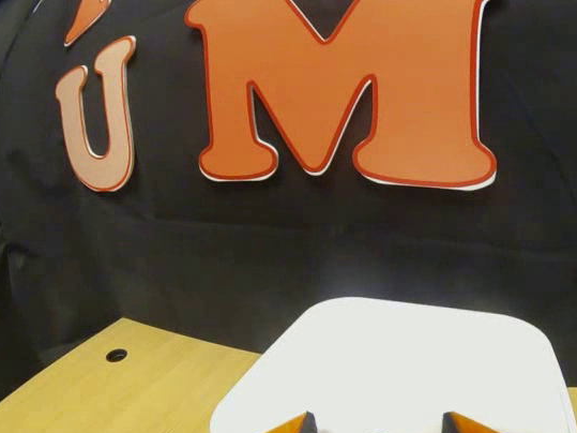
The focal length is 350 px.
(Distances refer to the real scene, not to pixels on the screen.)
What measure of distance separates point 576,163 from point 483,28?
17.8cm

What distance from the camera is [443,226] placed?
0.34m

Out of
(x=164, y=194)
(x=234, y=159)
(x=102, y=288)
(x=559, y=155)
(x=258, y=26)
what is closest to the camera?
(x=559, y=155)

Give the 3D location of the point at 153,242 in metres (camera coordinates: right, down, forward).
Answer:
(-0.232, 0.040, 0.552)

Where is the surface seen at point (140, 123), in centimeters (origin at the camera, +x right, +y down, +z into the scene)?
(-21.9, -15.7, 44.8)

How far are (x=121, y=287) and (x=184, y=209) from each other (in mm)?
346

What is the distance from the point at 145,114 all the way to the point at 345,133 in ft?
0.95

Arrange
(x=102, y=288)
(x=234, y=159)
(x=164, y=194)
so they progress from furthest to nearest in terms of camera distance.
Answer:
1. (x=102, y=288)
2. (x=164, y=194)
3. (x=234, y=159)

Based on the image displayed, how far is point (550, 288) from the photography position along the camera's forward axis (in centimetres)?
30.9

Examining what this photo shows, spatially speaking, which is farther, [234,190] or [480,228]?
[234,190]

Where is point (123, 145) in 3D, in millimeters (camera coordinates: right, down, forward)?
(-260, -133, 478)

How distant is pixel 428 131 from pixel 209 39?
0.28 m

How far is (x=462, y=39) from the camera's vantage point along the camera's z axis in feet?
0.80

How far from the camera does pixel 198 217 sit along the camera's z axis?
476 millimetres

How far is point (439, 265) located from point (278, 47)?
0.33 metres

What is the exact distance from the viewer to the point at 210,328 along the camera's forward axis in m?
0.61

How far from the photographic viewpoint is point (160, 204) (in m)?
0.50

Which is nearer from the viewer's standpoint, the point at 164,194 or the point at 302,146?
the point at 302,146

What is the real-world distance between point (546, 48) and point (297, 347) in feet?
1.22

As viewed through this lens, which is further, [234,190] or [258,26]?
[234,190]

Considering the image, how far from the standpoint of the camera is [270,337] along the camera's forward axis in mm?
540

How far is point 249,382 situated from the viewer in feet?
0.62

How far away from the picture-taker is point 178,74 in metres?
0.39
